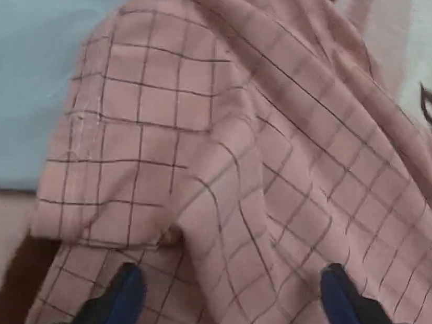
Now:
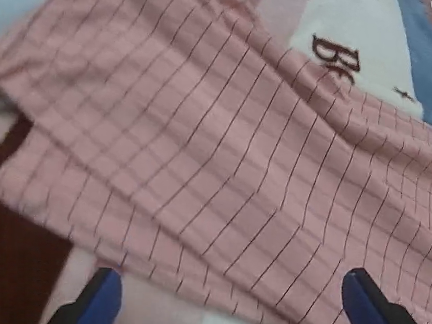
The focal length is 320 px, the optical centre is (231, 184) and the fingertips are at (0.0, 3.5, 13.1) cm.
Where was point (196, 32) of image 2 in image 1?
[312, 88]
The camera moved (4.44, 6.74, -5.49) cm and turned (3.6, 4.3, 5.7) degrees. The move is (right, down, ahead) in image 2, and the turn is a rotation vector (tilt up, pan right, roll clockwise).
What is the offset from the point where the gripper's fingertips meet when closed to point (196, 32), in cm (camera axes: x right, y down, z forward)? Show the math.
In image 1: (312, 88)
Lens distortion: large, but it mostly cancels out here
Without the rotation = (312, 88) rotated by (-3.6, -4.3, -5.7) degrees = (277, 105)
Parallax in x = 277 − 196 = 81 px
Pixels from centre = 277 − 231 = 46 px
Depth = (focal length × move right − pixels from centre × move ahead) ÷ parallax = (320 × 4.44 − 46 × (-5.49)) ÷ 81 = (1420.8 − (-252.54)) ÷ 81 = 1673.34 ÷ 81 = 20.7 cm
Right of the camera ≈ -2.5 cm
Down from the camera ≈ -10.7 cm
From the fingertips = (right, down, depth) − fingertips = (-2.5, -10.7, 20.7) − (0.0, 3.5, 13.1) = (-2.5, -14.2, 7.6) cm
Between the fingers? no
